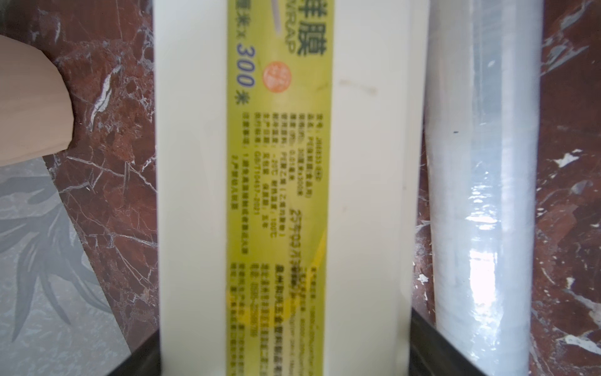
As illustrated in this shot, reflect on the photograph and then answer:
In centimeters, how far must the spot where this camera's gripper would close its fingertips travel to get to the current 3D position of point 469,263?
14.9

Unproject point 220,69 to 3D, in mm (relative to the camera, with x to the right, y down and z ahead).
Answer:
(-23, -34, 64)

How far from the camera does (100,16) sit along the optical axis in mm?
279

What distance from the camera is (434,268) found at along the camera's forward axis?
18.9 cm

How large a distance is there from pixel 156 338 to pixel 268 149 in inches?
2.77

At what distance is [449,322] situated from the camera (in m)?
0.18

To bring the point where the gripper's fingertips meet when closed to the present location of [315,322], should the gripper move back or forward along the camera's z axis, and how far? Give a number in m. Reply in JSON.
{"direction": "back", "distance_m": 0.026}

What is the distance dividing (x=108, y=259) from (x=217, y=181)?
502mm

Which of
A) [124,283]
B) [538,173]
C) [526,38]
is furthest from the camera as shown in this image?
[124,283]

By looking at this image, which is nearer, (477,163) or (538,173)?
(477,163)

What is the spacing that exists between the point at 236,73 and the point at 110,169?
1.323ft

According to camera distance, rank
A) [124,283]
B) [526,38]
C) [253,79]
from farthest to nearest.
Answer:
1. [124,283]
2. [526,38]
3. [253,79]

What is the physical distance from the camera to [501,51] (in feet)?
0.42

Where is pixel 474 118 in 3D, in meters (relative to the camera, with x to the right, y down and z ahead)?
(0.121, -0.044, 0.141)

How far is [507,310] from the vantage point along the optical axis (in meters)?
0.16

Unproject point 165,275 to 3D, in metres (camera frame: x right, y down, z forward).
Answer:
(-0.041, 0.026, 0.068)

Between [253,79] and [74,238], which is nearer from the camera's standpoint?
[253,79]

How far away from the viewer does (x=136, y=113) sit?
0.30 meters

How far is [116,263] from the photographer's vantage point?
40.6 centimetres

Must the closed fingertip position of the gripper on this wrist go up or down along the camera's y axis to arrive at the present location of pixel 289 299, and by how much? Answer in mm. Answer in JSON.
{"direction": "up", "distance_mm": 17}

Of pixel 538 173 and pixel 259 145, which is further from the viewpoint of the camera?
pixel 538 173

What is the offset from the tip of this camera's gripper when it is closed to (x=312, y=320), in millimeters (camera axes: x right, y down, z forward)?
(5, -11, -26)

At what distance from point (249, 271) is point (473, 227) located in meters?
0.17

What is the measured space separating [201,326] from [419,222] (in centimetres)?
20.6

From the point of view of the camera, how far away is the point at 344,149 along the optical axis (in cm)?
6.5

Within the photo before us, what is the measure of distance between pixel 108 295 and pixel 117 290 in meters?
0.04

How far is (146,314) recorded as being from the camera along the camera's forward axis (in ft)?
1.36
